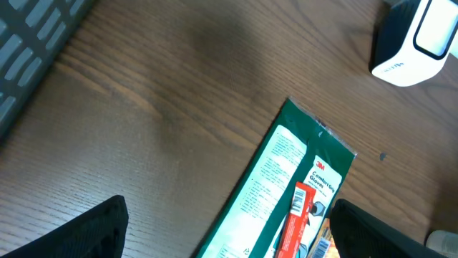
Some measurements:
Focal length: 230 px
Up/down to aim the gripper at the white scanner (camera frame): Up.
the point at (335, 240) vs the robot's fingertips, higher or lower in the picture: Lower.
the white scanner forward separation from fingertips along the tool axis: 29 cm.
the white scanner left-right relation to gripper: Right.
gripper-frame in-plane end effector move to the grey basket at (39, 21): 13 cm left and 7 cm up.
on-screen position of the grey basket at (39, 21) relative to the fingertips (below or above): Above.
